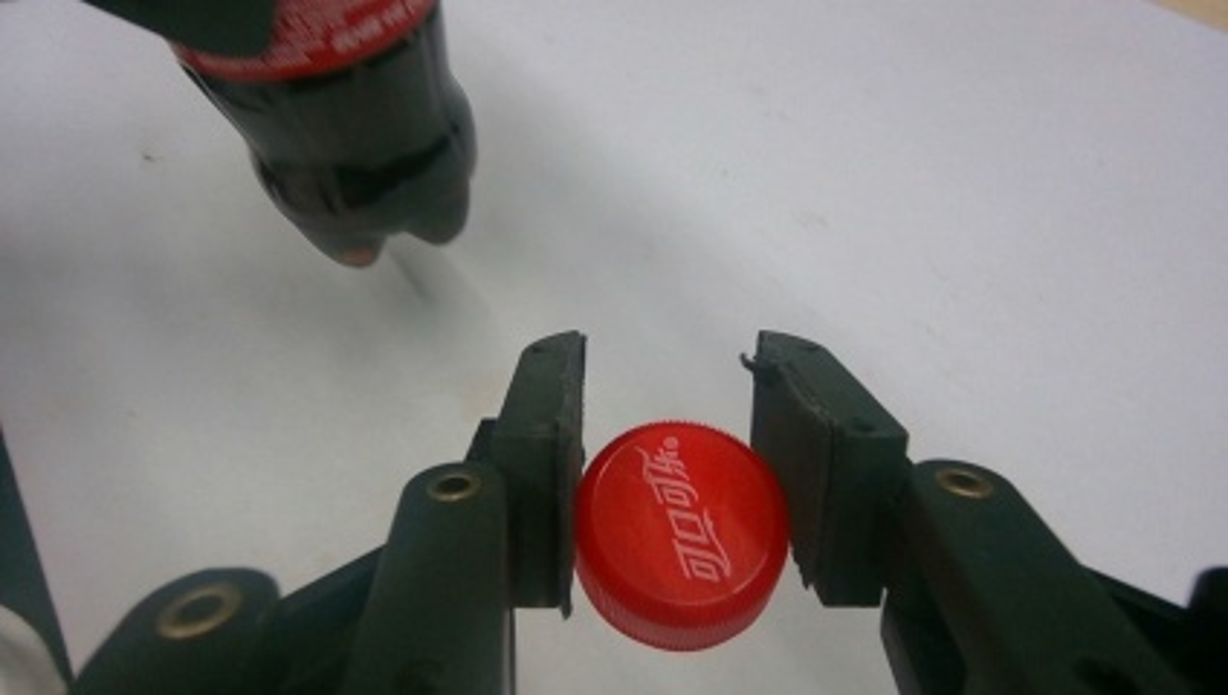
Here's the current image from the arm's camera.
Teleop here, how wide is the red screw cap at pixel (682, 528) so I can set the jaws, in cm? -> 2.3
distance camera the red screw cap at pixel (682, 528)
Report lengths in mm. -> 69
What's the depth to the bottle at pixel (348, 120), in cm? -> 13.7
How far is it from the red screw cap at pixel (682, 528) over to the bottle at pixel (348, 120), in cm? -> 11.7
